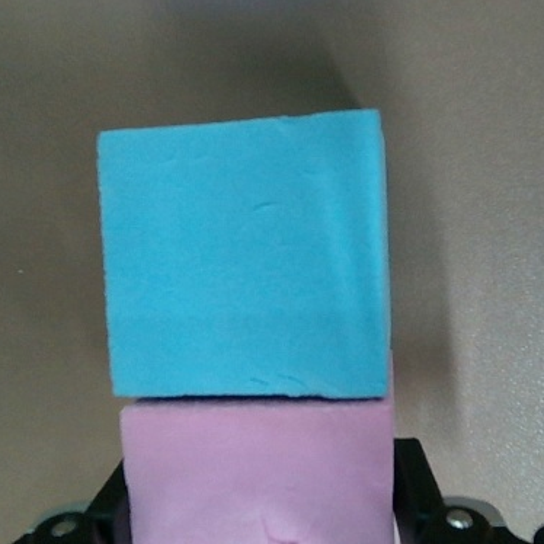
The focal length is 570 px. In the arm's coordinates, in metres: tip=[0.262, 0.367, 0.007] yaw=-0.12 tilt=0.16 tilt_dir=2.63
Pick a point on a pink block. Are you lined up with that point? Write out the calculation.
Pink block: at (261, 499)
Going straight down, the gripper lands at: (277, 460)
Error right in the picture ≈ 0.006 m, after correcting for the viewing angle (in raw pixels, the point is left of the landing spot)
Error up in the picture ≈ 0.010 m, after correcting for the viewing angle (in raw pixels, the point is below the landing spot)
Picture right, in the arm's axes = (cos(yaw), sin(yaw)) = (cos(-0.12), sin(-0.12)) = (0.993, -0.120)
Picture up, in the arm's axes = (-sin(yaw), cos(yaw)) = (0.120, 0.993)
Move = error right · picture right + error up · picture up = 0.006 · (0.993, -0.120) + 0.010 · (0.120, 0.993) = (0.007, 0.009) m
Target = tip + move = (0.262, 0.367) + (0.007, 0.009) = (0.269, 0.376) m
Length of the move = √(0.007² + 0.009²) = 0.011 m
Lined up (within 0.02 m)? 0.011 < 0.02, so yes
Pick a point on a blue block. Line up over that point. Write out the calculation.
Blue block: at (245, 227)
Going straight down, the gripper lands at: (277, 460)
Error right in the picture ≈ 0.004 m
Error up in the picture ≈ 0.068 m
Picture right, in the arm's axes = (cos(yaw), sin(yaw)) = (cos(-0.12), sin(-0.12)) = (0.993, -0.120)
Picture up, in the arm's axes = (-sin(yaw), cos(yaw)) = (0.120, 0.993)
Move = error right · picture right + error up · picture up = 0.004 · (0.993, -0.120) + 0.068 · (0.120, 0.993) = (0.012, 0.067) m
Target = tip + move = (0.262, 0.367) + (0.012, 0.067) = (0.274, 0.434) m
Length of the move = √(0.012² + 0.067²) = 0.068 m
Lined up to begin with (within 0.02 m)? 0.068 ≥ 0.02, so no
